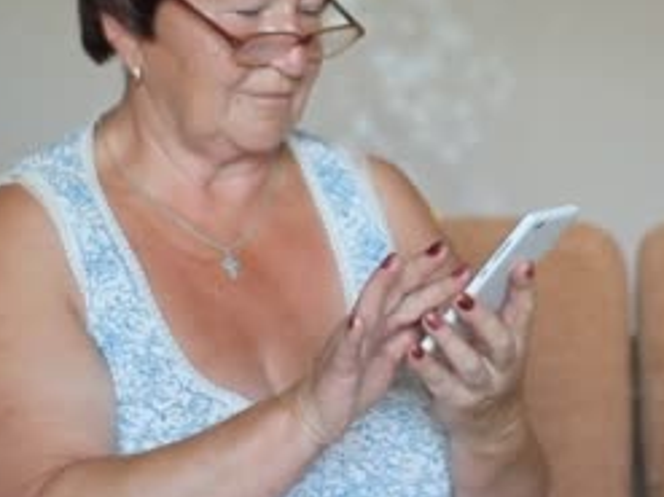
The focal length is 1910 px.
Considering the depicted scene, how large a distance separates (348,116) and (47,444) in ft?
4.18

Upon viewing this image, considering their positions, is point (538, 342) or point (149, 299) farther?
point (538, 342)

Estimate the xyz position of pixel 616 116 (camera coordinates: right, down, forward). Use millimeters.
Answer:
(409, -189, 2744)

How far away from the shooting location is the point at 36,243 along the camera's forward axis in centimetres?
166

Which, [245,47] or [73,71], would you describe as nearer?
[245,47]

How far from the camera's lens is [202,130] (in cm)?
173

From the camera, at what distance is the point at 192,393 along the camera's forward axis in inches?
64.6

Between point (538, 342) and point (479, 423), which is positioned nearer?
point (479, 423)

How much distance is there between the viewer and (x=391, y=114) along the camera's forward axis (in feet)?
8.96

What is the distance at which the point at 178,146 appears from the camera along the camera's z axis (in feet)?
5.86

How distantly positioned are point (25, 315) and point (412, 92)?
1215 mm

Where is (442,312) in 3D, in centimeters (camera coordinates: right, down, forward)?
(8, 5, 146)

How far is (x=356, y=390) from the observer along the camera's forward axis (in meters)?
1.46

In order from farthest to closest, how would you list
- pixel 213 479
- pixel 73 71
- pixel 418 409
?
pixel 73 71 > pixel 418 409 > pixel 213 479

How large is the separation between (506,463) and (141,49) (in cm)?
51

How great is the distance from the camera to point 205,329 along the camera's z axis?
1.70 metres

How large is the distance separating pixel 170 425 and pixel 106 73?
1163 millimetres

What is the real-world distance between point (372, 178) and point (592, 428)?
0.38 metres

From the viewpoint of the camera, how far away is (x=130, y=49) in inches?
69.3

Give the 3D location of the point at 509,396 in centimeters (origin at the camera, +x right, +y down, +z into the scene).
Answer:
(16, 13, 167)

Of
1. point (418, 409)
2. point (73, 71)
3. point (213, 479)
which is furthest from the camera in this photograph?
point (73, 71)

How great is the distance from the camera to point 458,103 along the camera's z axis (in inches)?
108

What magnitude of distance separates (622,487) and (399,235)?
0.40 meters
